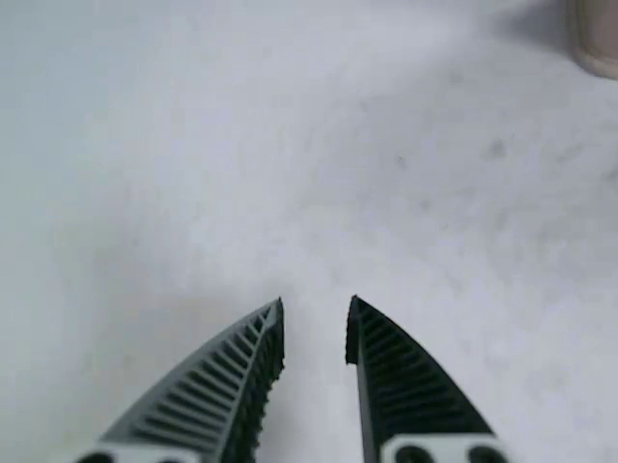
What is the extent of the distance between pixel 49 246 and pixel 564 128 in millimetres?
207

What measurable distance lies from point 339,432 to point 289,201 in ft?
0.277

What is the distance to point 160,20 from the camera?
206 millimetres

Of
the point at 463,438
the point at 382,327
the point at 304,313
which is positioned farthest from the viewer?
the point at 304,313

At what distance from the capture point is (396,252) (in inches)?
6.34

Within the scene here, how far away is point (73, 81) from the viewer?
203 millimetres

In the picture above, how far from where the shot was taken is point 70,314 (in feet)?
0.562

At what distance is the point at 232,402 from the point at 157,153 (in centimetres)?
12.6

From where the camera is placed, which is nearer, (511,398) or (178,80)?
(511,398)

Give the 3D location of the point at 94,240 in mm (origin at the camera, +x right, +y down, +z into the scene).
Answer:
(-83, 6, 179)

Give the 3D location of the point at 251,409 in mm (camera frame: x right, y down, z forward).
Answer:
(-10, 39, 94)

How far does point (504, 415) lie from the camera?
0.468 ft

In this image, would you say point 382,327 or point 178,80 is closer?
point 382,327

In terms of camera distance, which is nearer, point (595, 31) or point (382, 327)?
point (382, 327)

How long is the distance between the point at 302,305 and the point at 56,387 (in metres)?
0.097

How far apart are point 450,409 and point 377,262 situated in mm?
78

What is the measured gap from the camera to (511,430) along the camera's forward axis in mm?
141

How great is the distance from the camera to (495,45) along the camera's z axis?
17.9cm

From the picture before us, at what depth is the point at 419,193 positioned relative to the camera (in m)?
0.166

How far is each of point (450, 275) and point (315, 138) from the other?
0.074 meters

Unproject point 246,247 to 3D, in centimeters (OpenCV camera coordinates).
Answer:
(-2.0, 0.8, 16.9)

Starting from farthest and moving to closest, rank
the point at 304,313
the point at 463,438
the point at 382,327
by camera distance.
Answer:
the point at 304,313, the point at 382,327, the point at 463,438

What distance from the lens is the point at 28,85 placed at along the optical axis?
8.11 inches
